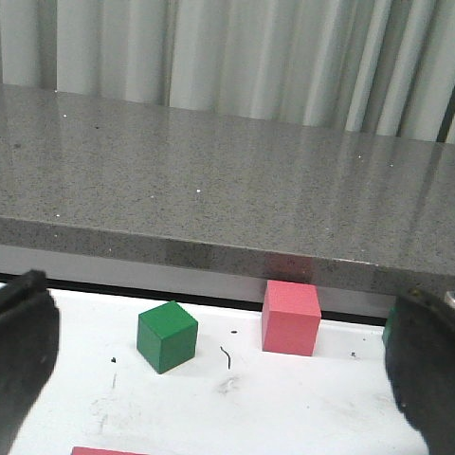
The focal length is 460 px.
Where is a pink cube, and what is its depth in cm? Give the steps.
Pixel: (292, 310)
Edge pixels: (287, 352), (295, 283)
Span in the image = √((295 − 287)² + (352 − 283)²) = 69 px
True span ≈ 8.0 cm
Distance from the camera = focal length × true span ÷ span in the image = 460 × 8.0 ÷ 69 = 53.3 cm
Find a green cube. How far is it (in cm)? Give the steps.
Pixel: (168, 329)
Edge pixels: (139, 349), (196, 320)
Span in the image = √((196 − 139)² + (349 − 320)²) = 64 px
True span ≈ 7.3 cm
Distance from the camera = focal length × true span ÷ span in the image = 460 × 7.3 ÷ 64 = 52.5 cm
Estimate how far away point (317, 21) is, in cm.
103.7
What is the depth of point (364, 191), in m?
0.789
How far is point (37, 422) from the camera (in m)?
0.431
